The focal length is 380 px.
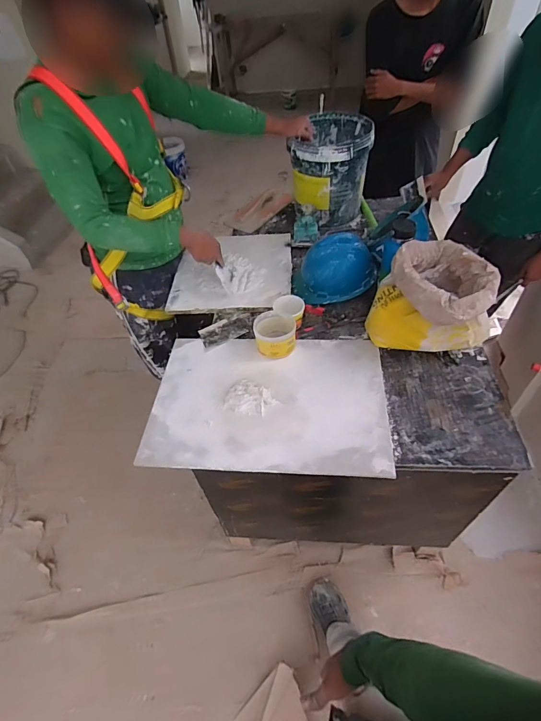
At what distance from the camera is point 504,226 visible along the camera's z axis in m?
1.415

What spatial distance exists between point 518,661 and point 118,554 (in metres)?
1.457

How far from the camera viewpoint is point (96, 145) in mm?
985

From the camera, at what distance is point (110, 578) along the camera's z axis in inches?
58.77

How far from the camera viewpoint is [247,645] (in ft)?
4.154

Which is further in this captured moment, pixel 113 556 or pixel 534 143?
pixel 113 556

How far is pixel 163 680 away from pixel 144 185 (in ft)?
5.173

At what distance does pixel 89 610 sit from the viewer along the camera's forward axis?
141.7cm

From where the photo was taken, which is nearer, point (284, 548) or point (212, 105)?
point (212, 105)

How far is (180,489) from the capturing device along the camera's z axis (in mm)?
1654

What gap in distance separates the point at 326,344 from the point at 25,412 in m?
1.771

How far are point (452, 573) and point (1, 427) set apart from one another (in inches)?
85.92

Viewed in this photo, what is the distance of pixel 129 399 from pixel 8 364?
3.023 ft

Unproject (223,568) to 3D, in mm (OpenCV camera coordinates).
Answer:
(-176, 775, 1426)

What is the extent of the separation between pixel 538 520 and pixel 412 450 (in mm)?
960

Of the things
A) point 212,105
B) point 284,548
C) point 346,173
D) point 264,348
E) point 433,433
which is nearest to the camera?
point 433,433

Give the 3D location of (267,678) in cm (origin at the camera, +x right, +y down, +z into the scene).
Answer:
(-1.0, 100.0, 120.3)

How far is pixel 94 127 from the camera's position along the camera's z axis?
971mm

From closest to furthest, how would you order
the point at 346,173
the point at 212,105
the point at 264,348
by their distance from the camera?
1. the point at 264,348
2. the point at 212,105
3. the point at 346,173

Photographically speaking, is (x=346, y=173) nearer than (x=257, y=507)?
No

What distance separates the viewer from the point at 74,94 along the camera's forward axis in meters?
0.937

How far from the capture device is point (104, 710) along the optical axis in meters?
1.231

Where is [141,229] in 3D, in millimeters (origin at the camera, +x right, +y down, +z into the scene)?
(-362, -366, 1071)
